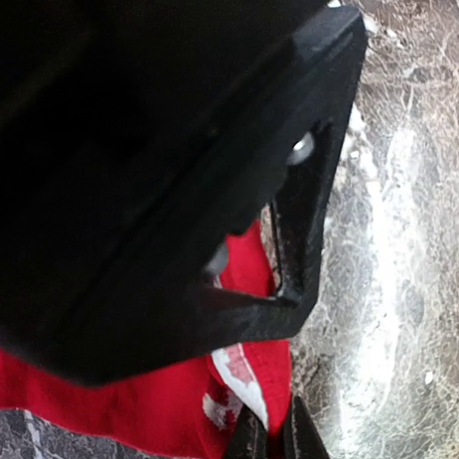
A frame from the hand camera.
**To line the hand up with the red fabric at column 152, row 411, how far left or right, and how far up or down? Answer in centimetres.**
4.5 cm to the left, 2.2 cm down

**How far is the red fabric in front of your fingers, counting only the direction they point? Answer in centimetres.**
1.1 cm

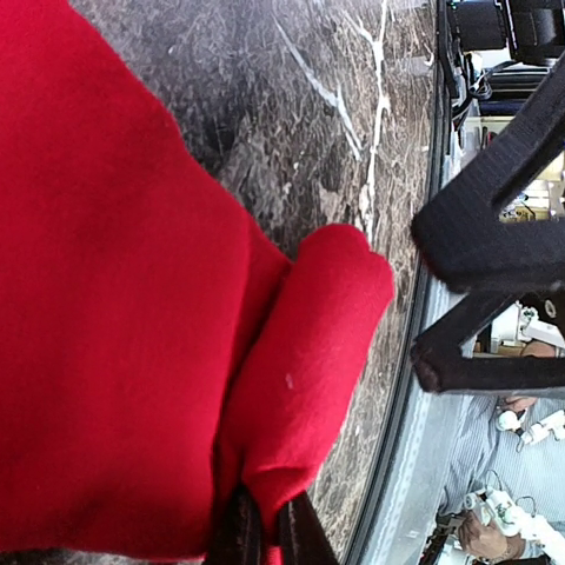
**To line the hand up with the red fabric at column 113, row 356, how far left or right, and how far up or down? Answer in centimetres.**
2.5 cm to the left, 4.9 cm up

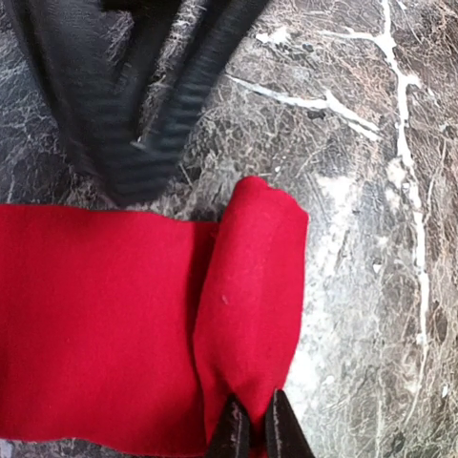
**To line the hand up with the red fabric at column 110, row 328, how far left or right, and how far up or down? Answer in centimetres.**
4.4 cm to the left, 2.0 cm up

